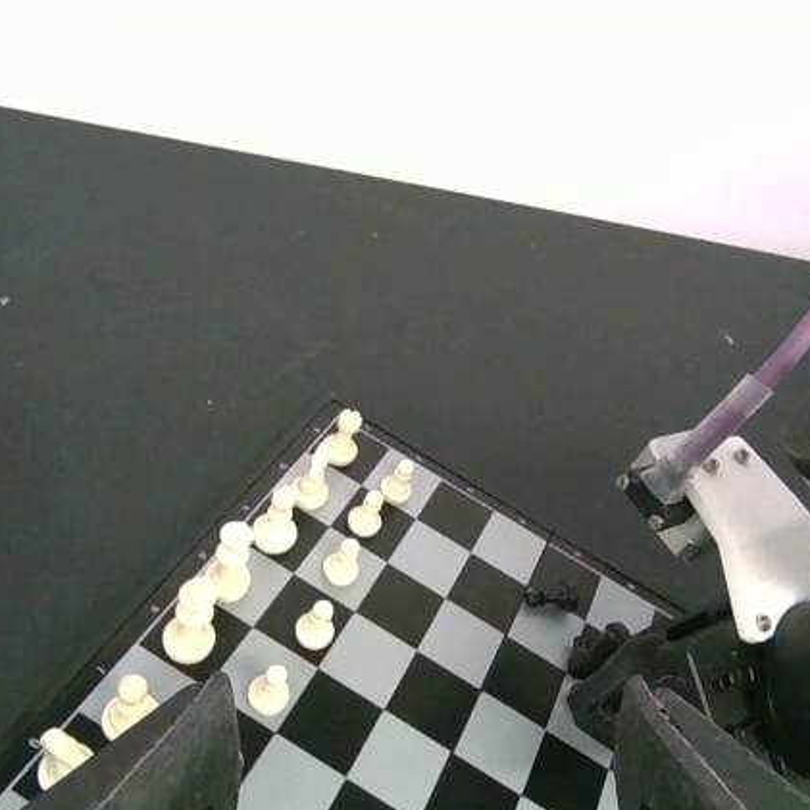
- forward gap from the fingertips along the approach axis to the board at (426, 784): 13.7 cm
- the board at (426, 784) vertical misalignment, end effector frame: down 16.5 cm
